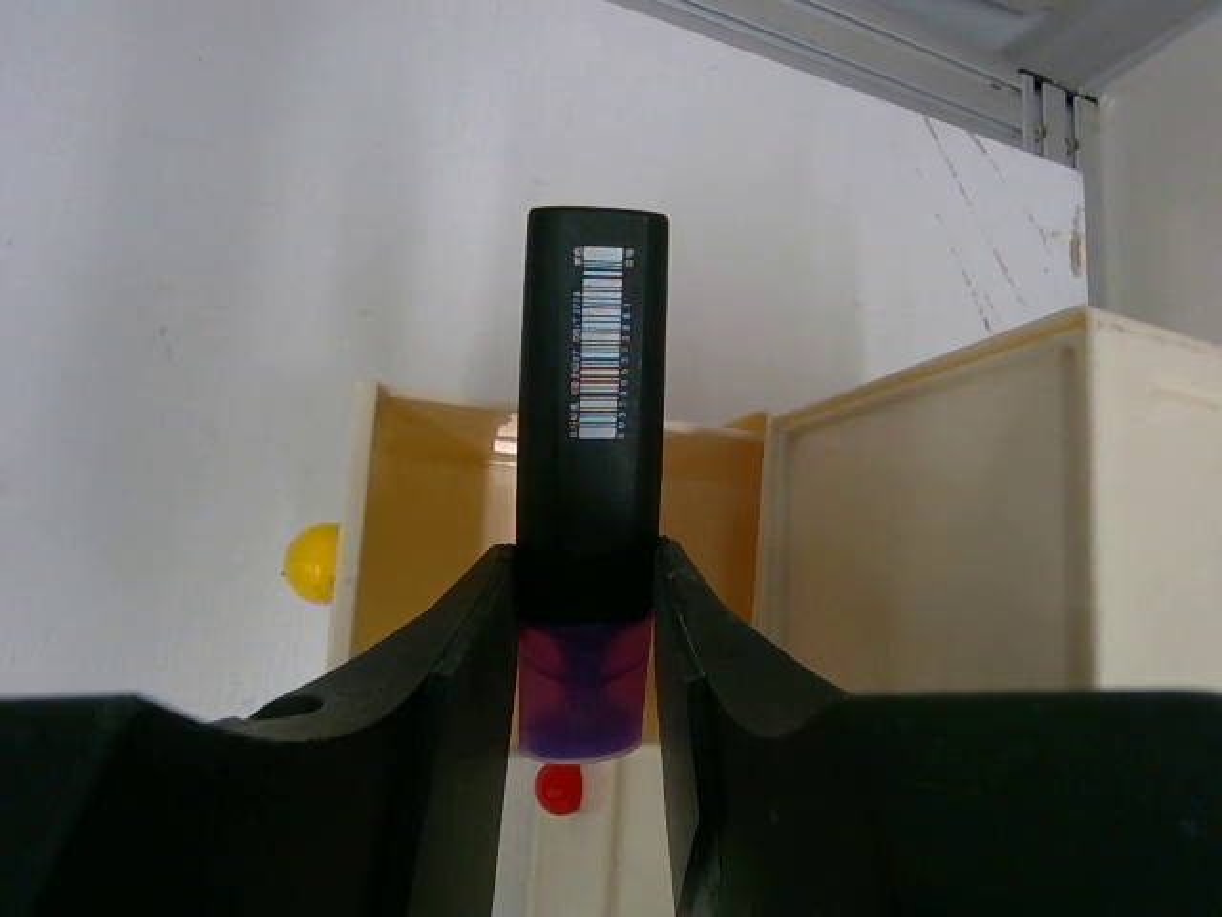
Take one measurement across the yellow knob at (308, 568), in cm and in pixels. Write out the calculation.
Physical size ≈ 1.8 cm
Opposite edges: (306, 601), (313, 525)
Apparent size = √((313 - 306)² + (601 - 525)²) = 76 px
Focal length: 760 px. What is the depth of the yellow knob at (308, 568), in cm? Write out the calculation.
Depth = focal length · physical size / apparent size = 760 · 1.8 / 76 = 18.0 cm
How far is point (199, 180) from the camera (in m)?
0.287
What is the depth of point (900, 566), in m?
0.129
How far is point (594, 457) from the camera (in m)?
0.132
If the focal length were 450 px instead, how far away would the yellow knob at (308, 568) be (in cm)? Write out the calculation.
Depth = focal length · physical size / apparent size = 450 · 1.8 / 76 = 10.7 cm
